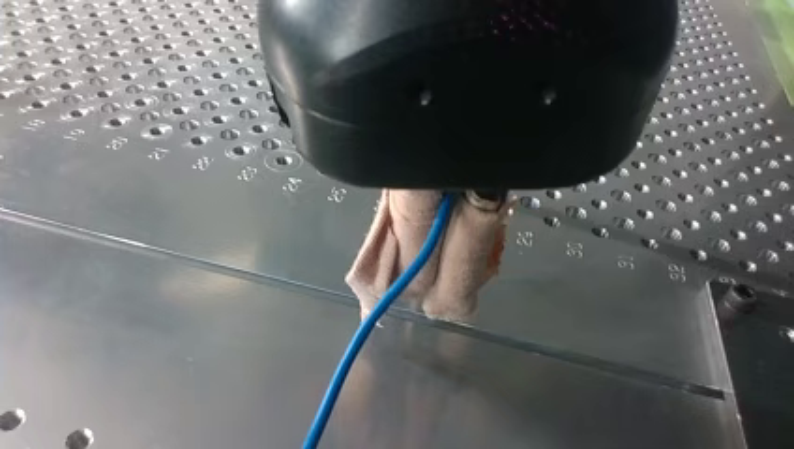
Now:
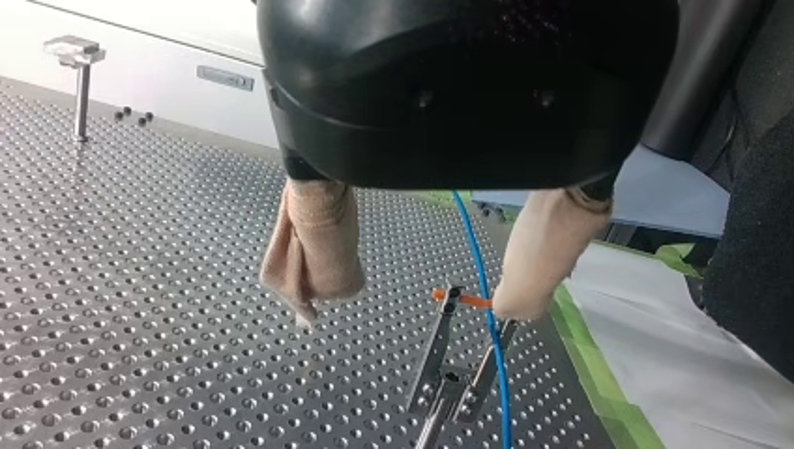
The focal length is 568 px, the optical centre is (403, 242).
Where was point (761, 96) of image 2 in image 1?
out of view
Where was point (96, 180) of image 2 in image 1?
out of view
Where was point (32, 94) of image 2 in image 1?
out of view
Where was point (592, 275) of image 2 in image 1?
out of view
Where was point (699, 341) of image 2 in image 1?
out of view
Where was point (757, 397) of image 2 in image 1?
out of view
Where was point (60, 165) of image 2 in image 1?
out of view
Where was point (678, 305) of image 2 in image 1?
out of view
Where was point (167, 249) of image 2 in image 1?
out of view
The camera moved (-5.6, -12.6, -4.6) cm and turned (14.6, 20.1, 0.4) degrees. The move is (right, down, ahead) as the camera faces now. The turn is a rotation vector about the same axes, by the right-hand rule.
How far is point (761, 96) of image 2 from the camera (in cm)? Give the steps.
Match in image 1: out of view, so can't triangulate
Depth ≈ 115.0 cm
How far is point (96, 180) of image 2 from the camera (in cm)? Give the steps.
Match in image 1: out of view, so can't triangulate
Depth ≈ 58.0 cm
